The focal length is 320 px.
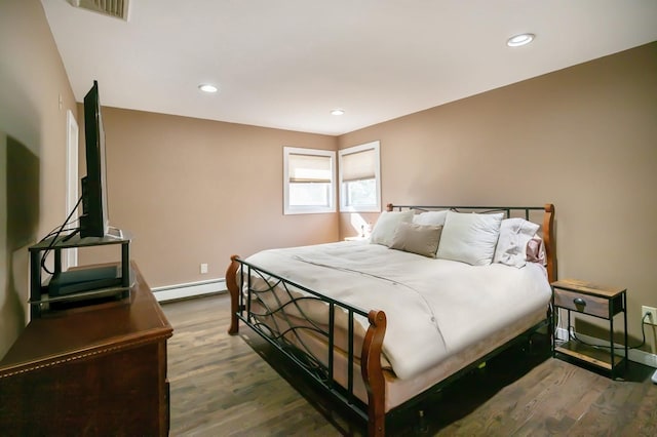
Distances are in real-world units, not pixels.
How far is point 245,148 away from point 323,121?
116 cm

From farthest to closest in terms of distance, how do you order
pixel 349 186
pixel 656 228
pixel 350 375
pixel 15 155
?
1. pixel 349 186
2. pixel 656 228
3. pixel 350 375
4. pixel 15 155

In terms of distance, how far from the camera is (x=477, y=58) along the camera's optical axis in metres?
2.52

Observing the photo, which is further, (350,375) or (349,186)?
(349,186)

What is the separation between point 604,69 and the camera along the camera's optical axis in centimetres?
253

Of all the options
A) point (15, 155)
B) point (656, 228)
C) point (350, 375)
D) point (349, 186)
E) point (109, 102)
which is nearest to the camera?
point (15, 155)

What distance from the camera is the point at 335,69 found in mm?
2680

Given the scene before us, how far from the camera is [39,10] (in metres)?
1.72

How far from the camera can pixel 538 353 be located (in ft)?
8.66

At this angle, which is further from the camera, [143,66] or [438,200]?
[438,200]

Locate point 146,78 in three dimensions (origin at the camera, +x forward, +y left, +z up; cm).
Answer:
(283, 159, 122)

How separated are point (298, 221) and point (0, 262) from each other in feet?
13.1

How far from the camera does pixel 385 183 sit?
4.53 meters

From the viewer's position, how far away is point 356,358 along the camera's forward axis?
5.48 feet

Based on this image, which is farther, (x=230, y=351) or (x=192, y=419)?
(x=230, y=351)

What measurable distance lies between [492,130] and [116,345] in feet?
11.4

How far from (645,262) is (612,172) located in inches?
27.4

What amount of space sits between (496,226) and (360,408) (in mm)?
1957

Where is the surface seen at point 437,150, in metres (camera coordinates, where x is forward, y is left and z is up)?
(3.82, -1.29, 0.81)

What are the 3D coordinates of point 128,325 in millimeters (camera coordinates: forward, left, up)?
(1037, 640, -344)

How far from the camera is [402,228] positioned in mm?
3289

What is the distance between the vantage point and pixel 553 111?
2820 mm

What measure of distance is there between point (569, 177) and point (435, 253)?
1.27m
